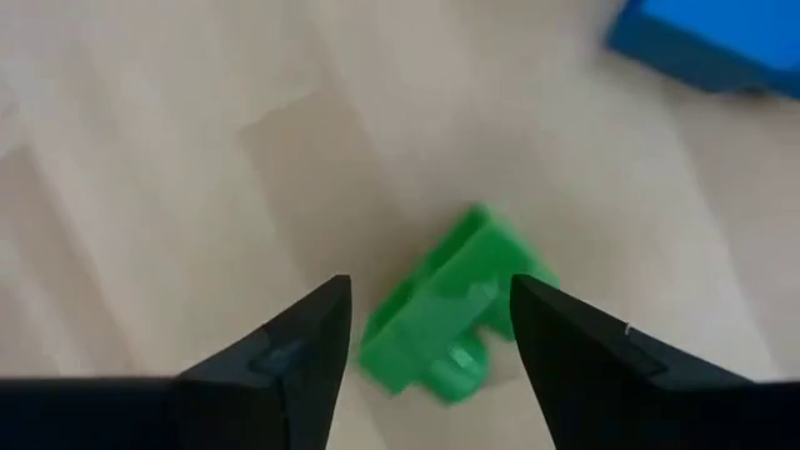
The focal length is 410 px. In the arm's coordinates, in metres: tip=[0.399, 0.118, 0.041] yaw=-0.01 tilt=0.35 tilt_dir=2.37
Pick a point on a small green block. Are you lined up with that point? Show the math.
Small green block: at (454, 318)
Going straight down, the gripper lands at: (444, 283)
Gap right in the picture ~ 0.003 m
Gap up in the picture ~ -0.011 m
Picture right, in the arm's axes = (cos(yaw), sin(yaw)) = (cos(-0.01), sin(-0.01)) = (1.000, -0.010)
Picture up, in the arm's axes = (-sin(yaw), cos(yaw)) = (0.010, 1.000)
Move = gap right * picture right + gap up * picture up = 0.003 * (1.000, -0.010) + (-0.011) * (0.010, 1.000) = (0.003, -0.011) m
Target = tip + move = (0.399, 0.118) + (0.003, -0.011) = (0.402, 0.107) m
Length of the move = sqrt(0.003**2 + (-0.011)**2) = 0.011 m
Lined up (within 0.02 m)? 0.011 < 0.02, so yes
